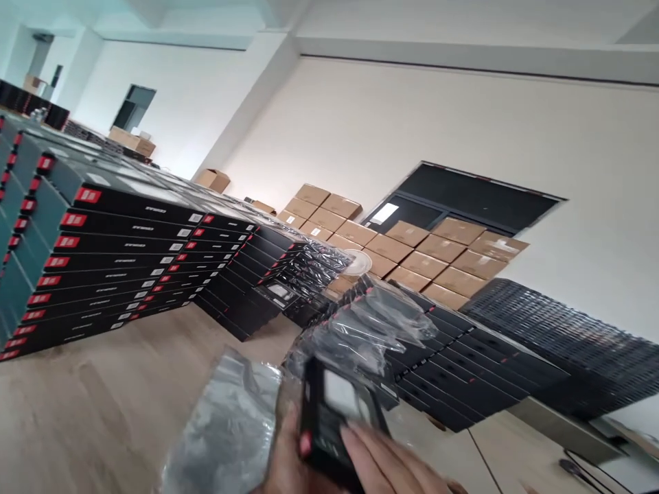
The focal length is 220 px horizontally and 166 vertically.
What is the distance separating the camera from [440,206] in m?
2.88

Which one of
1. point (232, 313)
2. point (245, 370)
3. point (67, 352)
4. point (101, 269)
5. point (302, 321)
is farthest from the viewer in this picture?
point (302, 321)

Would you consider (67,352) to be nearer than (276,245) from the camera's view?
Yes

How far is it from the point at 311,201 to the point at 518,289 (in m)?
2.19

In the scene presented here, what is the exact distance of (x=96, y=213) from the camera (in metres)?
0.15

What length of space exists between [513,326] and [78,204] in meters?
3.10

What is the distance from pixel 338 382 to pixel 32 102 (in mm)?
3048

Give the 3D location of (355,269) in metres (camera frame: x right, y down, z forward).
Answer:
(0.198, 0.260, 2.122)

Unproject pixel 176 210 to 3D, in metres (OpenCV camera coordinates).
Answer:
(-0.189, -0.063, 0.232)

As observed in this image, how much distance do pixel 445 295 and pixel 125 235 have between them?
8.350ft

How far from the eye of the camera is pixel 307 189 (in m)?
2.43

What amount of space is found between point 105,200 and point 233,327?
47.5cm

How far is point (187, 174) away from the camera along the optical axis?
2.90 metres

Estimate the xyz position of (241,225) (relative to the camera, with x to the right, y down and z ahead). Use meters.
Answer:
(-0.172, -0.058, 0.409)

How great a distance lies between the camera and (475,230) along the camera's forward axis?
2.36 meters

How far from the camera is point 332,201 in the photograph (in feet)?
8.03

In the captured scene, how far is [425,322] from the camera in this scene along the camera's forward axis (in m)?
0.45

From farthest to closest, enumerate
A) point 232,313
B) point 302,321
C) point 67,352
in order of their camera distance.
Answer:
point 302,321 > point 232,313 > point 67,352

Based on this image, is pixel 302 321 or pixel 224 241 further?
pixel 302 321

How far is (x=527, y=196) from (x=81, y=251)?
3409 mm

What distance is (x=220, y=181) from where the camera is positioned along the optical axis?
8.884 ft

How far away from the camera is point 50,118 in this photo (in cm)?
128.2

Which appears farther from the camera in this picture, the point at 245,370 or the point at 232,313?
the point at 232,313
